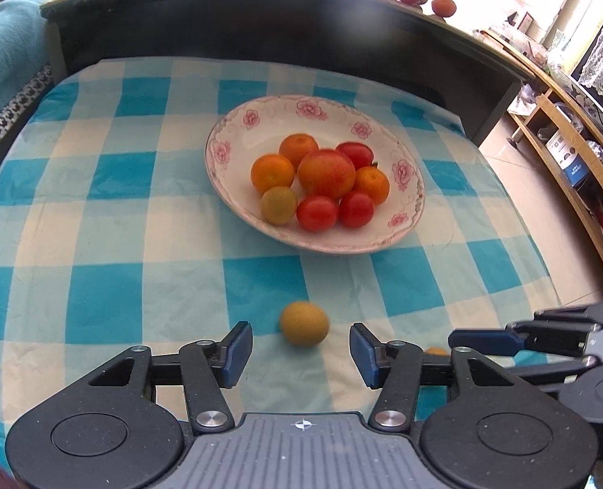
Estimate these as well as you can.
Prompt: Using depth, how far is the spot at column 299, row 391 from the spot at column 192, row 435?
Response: 0.123 m

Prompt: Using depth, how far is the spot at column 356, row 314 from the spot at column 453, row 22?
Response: 0.450 m

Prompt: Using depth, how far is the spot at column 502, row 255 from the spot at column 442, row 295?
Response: 0.107 m

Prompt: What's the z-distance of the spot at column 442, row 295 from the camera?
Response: 0.229 m

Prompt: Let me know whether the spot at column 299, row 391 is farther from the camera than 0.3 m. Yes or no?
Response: No

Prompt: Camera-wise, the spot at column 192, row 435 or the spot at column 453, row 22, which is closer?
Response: The spot at column 192, row 435

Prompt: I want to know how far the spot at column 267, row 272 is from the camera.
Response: 0.208 m

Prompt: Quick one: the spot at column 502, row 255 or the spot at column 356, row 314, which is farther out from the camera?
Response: The spot at column 502, row 255

